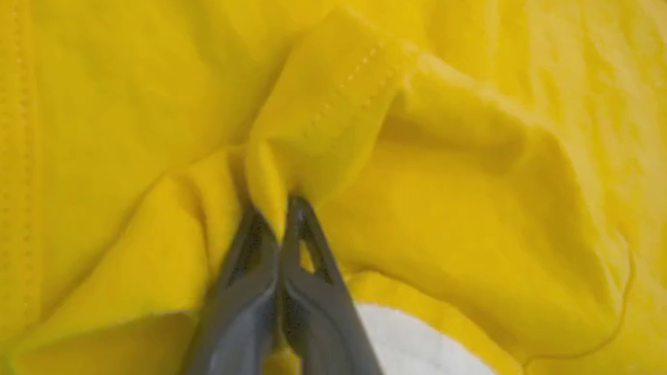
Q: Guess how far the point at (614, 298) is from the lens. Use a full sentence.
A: In camera coordinates, the point at (614, 298) has a depth of 11.4 centimetres.
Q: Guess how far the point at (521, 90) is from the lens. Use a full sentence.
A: In camera coordinates, the point at (521, 90) has a depth of 14.8 centimetres.
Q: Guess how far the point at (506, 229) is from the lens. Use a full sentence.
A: In camera coordinates, the point at (506, 229) has a depth of 11.1 centimetres.
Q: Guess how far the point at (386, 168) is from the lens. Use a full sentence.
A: In camera coordinates, the point at (386, 168) has a depth of 10.4 centimetres.
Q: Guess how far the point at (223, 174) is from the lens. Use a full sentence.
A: In camera coordinates, the point at (223, 174) has a depth of 8.9 centimetres.
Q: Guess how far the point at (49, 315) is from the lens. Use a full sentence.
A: In camera coordinates, the point at (49, 315) has a depth of 6.6 centimetres.
